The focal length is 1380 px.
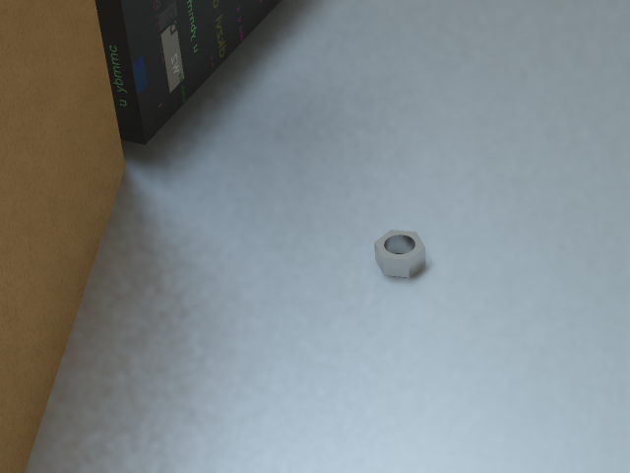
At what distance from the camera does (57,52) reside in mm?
371

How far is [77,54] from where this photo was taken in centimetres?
39.0

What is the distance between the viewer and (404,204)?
1.378 ft

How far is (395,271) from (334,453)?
6.9 centimetres

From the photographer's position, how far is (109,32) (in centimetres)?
43.0

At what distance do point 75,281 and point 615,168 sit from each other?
169mm

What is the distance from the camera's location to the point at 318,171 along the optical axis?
0.436 meters

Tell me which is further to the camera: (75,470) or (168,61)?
(168,61)

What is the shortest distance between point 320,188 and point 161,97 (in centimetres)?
6.7

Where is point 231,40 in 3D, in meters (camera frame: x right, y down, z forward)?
(-0.030, -0.070, 0.494)

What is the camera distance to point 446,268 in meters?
0.395

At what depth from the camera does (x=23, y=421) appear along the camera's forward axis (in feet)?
1.125

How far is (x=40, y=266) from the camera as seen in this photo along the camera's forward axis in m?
0.357

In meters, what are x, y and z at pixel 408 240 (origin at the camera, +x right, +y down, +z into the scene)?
(0.027, 0.001, 0.398)

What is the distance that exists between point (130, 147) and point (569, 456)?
0.622 ft

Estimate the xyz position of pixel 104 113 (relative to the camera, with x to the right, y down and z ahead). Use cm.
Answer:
(-6.4, -3.7, 42.0)

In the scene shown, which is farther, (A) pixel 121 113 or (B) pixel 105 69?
(A) pixel 121 113

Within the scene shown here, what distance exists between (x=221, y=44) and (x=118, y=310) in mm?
134

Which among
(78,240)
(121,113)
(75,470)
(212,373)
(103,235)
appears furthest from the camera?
(121,113)

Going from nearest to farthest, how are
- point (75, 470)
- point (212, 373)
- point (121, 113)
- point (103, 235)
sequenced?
point (75, 470) < point (212, 373) < point (103, 235) < point (121, 113)

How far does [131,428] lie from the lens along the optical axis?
1.160 feet

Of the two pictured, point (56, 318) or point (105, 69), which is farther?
point (105, 69)

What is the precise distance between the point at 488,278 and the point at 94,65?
13.2 cm
